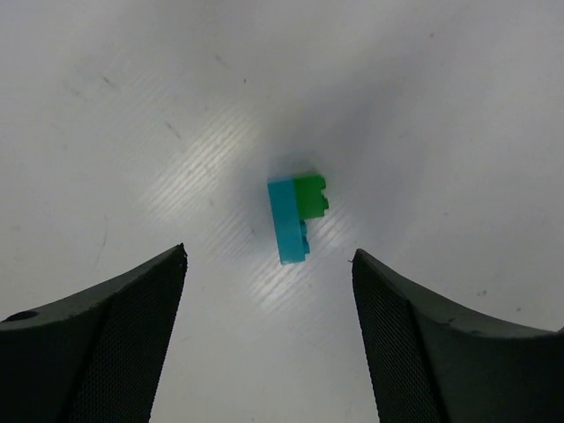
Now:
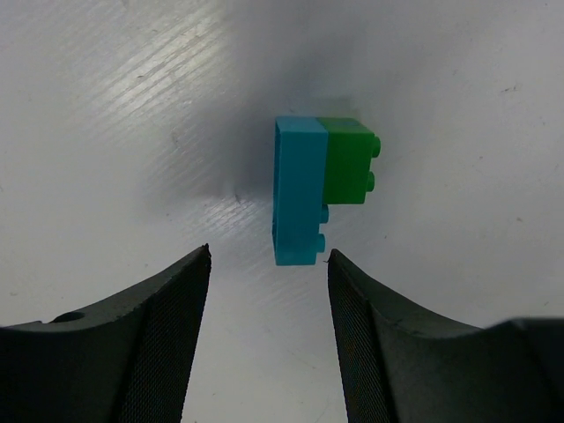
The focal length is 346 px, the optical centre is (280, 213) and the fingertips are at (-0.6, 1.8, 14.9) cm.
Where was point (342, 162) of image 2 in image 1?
[305, 194]
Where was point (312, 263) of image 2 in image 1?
[303, 259]
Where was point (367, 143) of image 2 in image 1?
[316, 181]
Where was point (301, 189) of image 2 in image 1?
[285, 213]
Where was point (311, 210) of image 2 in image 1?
[293, 225]
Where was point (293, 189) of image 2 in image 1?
[280, 214]
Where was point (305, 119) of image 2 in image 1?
[283, 176]
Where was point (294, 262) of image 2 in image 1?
[292, 261]
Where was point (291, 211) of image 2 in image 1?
[282, 228]
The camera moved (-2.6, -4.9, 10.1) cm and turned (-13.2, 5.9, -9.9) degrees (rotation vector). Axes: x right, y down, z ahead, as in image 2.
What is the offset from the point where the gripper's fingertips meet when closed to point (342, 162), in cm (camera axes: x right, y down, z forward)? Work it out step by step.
Match in image 1: (305, 194)
Lens distortion: small
Without the rotation = (305, 194) rotated by (13.2, -5.9, 9.9) degrees = (280, 114)
Parallax in x = 280 - 342 = -62 px
Pixels from centre = 280 - 280 = 0 px
Depth = (focal length × move right - pixels from centre × move ahead) / parallax = (346 × (-2.6) - 0 × 10.1) / (-62) = (-899.6 - 0) / (-62) = -899.6 / (-62) = 14.5 cm
Right of the camera = (x - centre x) × depth / focal length = (342 - 280) × 14.5 / 346 = 2.6 cm
Down from the camera = (y - centre y) × depth / focal length = (162 - 213) × 14.5 / 346 = -2.1 cm
From the fingertips = (right, down, depth) - fingertips = (2.6, -2.1, 14.5) - (-0.6, 1.8, 14.9) = (3.2, -3.9, -0.4) cm
Is that point where the fingertips would close? no
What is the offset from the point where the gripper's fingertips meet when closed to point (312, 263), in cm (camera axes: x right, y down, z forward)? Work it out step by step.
Match in image 1: (303, 259)
Lens distortion: small
Without the rotation = (303, 259) rotated by (13.2, -5.9, 9.9) degrees = (266, 179)
Parallax in y = 179 - 263 = -84 px
Pixels from centre = 179 - 213 = -34 px
Depth = (focal length × move down - pixels from centre × move ahead) / parallax = (346 × (-4.9) - (-34) × 10.1) / (-84) = (-1695.4 - (-343.4)) / (-84) = -1352 / (-84) = 16.1 cm
Right of the camera = (x - centre x) × depth / focal length = (312 - 280) × 16.1 / 346 = 1.5 cm
Down from the camera = (y - centre y) × depth / focal length = (263 - 213) × 16.1 / 346 = 2.3 cm
From the fingertips = (right, down, depth) - fingertips = (1.5, 2.3, 16.1) - (-0.6, 1.8, 14.9) = (2.1, 0.5, 1.2) cm
Is that point where the fingertips would close? maybe
